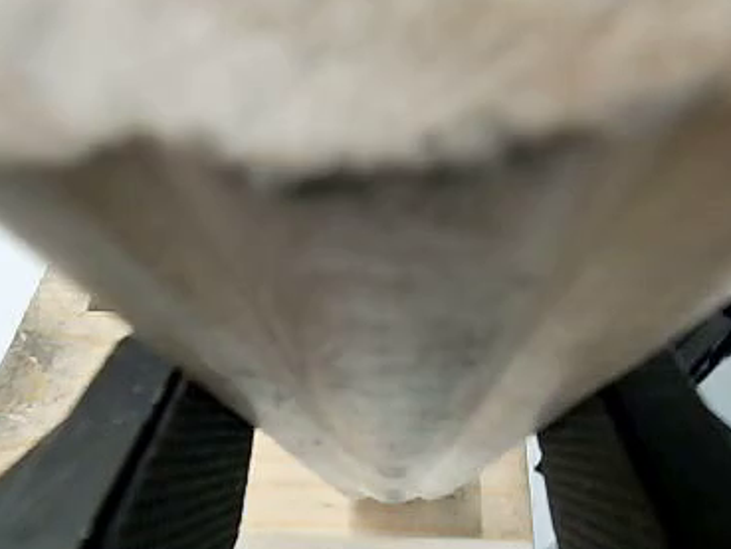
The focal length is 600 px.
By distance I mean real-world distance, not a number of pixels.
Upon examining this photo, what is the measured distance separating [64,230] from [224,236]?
12mm

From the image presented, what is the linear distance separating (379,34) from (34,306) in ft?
0.788

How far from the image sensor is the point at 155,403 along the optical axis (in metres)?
0.063

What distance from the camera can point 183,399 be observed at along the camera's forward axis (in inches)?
2.54

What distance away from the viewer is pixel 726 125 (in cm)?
3.6

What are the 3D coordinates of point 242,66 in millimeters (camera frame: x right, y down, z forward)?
(-8, -14, 41)

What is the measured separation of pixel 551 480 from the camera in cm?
7.9

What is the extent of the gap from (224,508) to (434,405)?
0.030 meters

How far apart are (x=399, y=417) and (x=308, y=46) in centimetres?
4.4

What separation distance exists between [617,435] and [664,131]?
3.6 centimetres

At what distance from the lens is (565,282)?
48 millimetres

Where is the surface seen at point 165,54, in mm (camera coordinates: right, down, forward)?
(-14, -15, 42)

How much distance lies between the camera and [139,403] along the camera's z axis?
63mm

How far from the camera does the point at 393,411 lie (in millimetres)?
67

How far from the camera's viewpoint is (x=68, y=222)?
0.150 ft

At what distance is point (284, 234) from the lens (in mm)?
44

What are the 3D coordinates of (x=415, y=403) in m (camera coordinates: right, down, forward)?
(0.005, 0.014, 0.066)

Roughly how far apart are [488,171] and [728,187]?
0.016 meters
